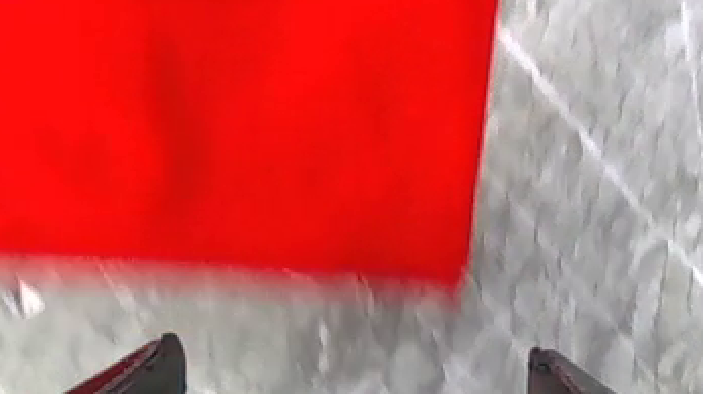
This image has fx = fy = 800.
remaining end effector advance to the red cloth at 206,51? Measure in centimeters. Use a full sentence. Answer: Measured along the approach axis, the fingertips are short of the red cloth at 206,51 by 17 cm.
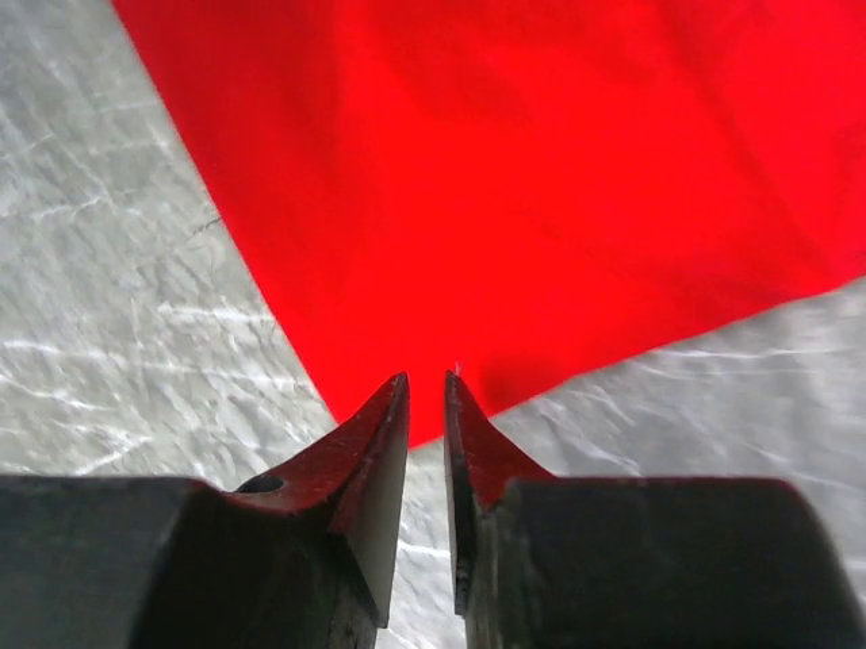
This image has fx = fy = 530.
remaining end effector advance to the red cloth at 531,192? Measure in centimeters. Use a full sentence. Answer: Measured along the approach axis, the fingertips are short of the red cloth at 531,192 by 6 cm.
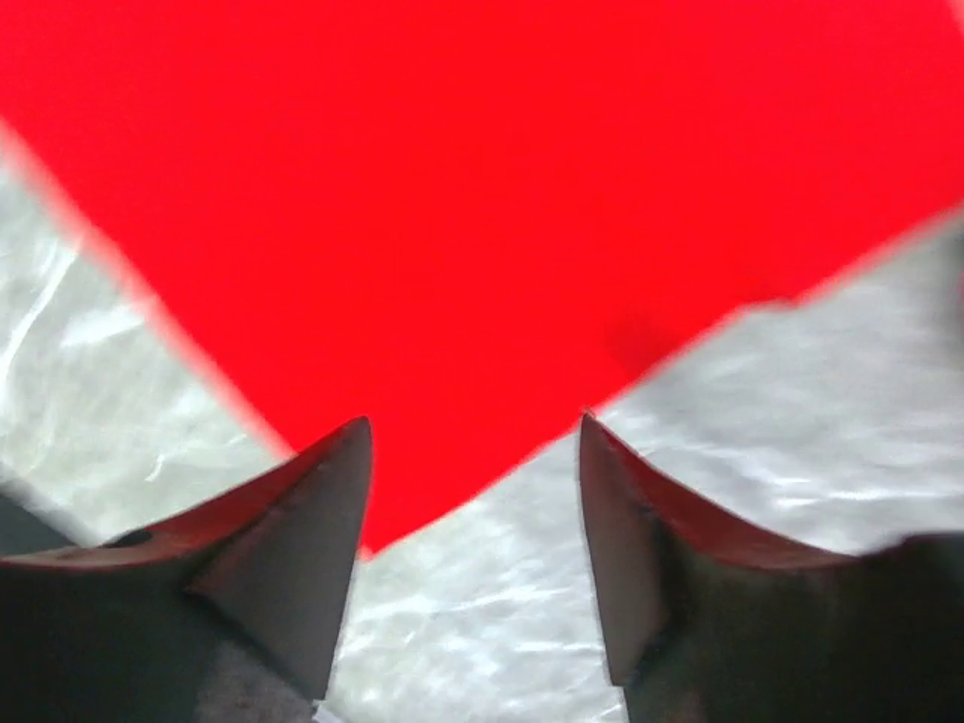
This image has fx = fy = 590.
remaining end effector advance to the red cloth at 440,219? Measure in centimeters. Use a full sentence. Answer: Measured along the approach axis, the fingertips are short of the red cloth at 440,219 by 14 cm.
